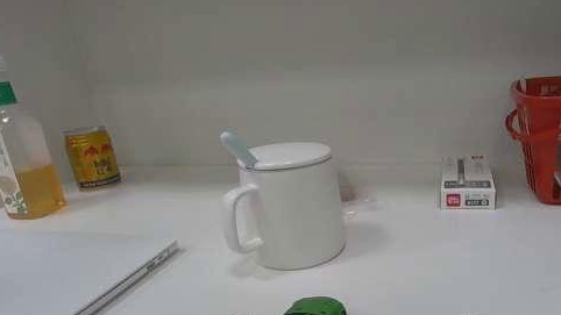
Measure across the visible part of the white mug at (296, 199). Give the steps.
Physical size ≈ 10.3 cm
Edge pixels: (224, 202), (340, 198)
Size in pixels = sqrt((340 - 224)^2 + (202 - 198)^2) = 116 px
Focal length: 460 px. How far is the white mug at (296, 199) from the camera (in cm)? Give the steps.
Depth = focal length * physical size / size in pixels = 460 * 10.3 / 116 = 40.8 cm
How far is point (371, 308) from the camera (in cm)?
33.6
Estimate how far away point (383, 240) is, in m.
0.447
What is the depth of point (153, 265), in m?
0.428
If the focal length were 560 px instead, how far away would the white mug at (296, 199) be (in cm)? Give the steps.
Depth = focal length * physical size / size in pixels = 560 * 10.3 / 116 = 49.7 cm
